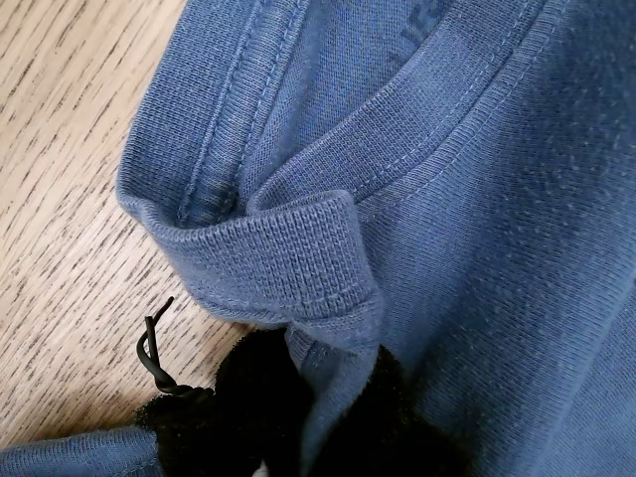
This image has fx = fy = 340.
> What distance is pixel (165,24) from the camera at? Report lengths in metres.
Maybe 0.07 metres.
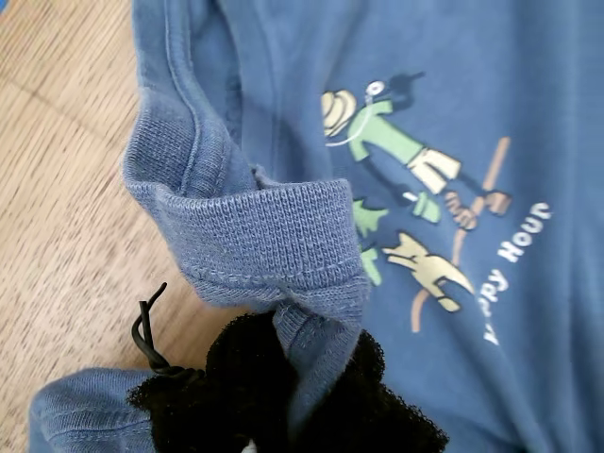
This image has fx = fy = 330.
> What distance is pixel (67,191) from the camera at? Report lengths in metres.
Maybe 0.14 metres.
